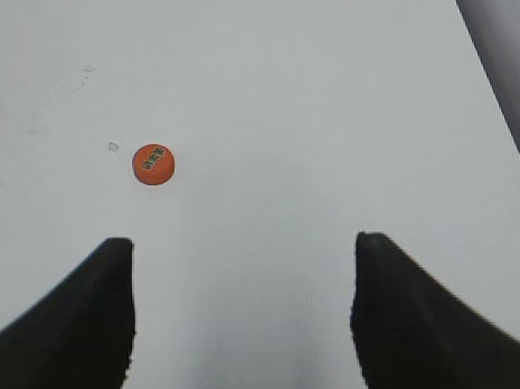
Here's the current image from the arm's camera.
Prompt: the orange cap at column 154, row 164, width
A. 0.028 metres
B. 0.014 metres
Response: A

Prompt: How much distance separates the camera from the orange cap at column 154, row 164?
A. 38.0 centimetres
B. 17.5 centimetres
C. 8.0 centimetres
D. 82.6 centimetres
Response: A

